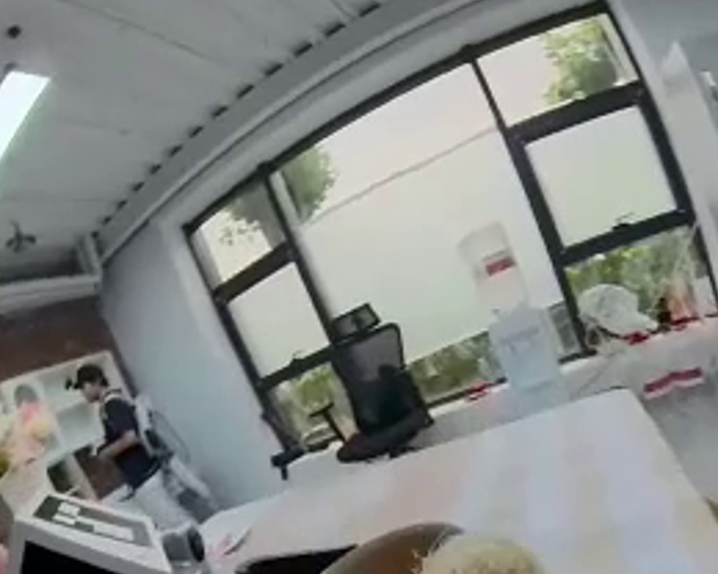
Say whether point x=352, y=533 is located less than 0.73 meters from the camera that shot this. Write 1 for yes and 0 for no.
1
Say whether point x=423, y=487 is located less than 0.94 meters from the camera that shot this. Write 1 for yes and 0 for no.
1
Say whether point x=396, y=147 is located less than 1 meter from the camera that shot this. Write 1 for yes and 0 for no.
0
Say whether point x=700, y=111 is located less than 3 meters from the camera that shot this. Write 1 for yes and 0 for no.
1
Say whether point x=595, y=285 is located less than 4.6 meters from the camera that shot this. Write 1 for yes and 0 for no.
1
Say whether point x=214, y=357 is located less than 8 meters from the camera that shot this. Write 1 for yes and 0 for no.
1
